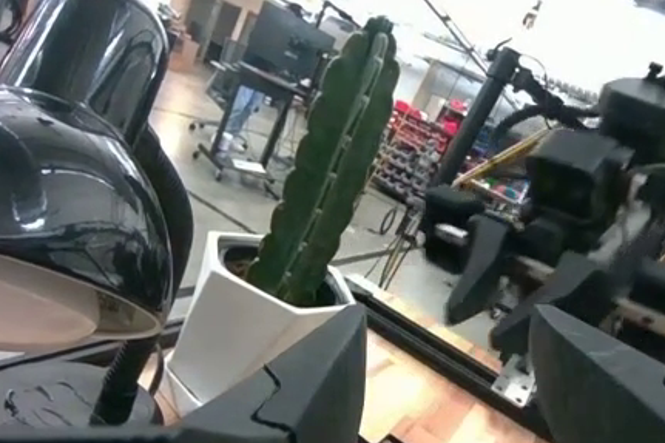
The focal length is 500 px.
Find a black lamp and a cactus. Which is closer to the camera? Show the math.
Black lamp: at (53, 195), depth ≈ 17.3 cm
Cactus: at (351, 108), depth ≈ 38.7 cm
Depths: 17.3 < 38.7
Closer to the camera: black lamp
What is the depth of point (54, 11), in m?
0.197
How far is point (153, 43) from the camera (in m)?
0.230
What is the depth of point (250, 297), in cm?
37.8
